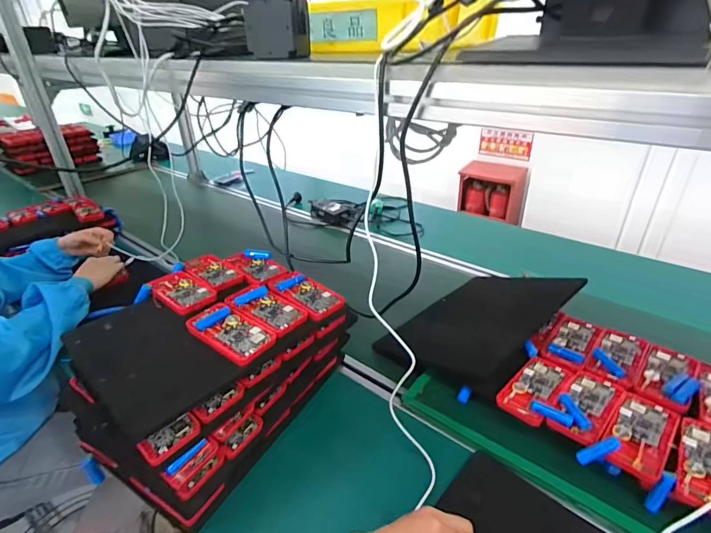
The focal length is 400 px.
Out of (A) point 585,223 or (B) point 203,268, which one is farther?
(A) point 585,223

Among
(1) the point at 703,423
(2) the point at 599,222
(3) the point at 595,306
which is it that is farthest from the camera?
(2) the point at 599,222

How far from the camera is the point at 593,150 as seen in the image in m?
1.805

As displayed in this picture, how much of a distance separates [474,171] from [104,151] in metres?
1.990

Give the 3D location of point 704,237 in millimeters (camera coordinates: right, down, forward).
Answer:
(1467, -121, 1673)

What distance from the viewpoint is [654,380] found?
574 mm

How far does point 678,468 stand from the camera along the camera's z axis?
45.8 cm

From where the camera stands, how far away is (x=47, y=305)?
0.756m

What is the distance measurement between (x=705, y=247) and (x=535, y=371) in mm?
1640

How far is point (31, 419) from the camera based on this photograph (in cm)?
79.3

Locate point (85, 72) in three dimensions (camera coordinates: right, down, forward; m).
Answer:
(-0.726, -0.521, 1.071)

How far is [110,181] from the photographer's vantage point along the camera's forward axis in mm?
1968

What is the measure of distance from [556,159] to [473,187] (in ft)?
1.813

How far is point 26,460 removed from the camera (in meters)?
0.785

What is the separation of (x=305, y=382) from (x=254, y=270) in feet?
0.685

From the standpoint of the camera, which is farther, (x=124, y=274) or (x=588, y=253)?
(x=124, y=274)

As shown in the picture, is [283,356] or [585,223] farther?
[585,223]

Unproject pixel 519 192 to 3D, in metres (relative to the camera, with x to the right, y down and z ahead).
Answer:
(0.926, -0.416, 2.245)

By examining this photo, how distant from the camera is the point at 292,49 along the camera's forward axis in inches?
21.95

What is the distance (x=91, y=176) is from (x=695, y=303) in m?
2.242

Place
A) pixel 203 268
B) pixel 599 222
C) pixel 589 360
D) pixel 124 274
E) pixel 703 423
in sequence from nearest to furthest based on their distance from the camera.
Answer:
1. pixel 703 423
2. pixel 589 360
3. pixel 203 268
4. pixel 124 274
5. pixel 599 222

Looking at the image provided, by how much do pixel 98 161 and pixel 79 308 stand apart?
1464 millimetres

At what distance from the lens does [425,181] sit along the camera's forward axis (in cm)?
232.8
